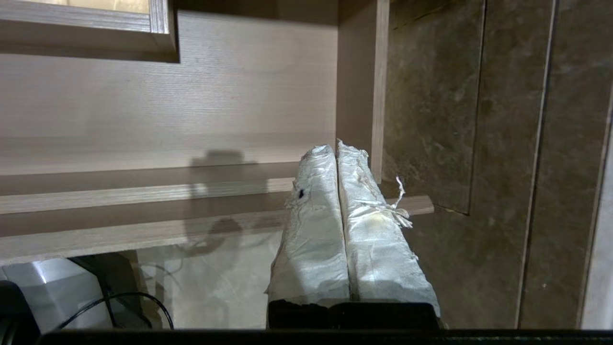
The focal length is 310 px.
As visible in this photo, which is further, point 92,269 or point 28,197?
point 92,269

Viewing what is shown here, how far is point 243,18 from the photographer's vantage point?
0.413m

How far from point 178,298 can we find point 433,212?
0.594 m

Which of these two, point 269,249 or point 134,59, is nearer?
point 134,59

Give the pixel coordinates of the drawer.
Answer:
(191, 119)

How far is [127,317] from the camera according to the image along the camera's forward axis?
52.3 cm

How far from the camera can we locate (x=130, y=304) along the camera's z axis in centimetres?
53.6

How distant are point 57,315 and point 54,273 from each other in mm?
61

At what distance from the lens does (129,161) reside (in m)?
0.390

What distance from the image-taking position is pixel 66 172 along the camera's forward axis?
1.203ft

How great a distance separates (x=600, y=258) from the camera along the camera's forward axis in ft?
0.824

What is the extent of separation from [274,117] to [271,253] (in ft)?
1.403

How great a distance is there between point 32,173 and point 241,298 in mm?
528

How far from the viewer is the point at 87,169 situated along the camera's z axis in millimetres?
376

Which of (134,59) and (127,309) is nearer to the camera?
(134,59)

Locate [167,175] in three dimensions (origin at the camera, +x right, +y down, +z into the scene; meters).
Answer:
(-0.181, 0.002, 0.389)

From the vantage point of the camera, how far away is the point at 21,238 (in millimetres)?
246

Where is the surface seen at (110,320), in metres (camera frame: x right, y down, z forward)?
(-0.322, 0.237, 0.489)
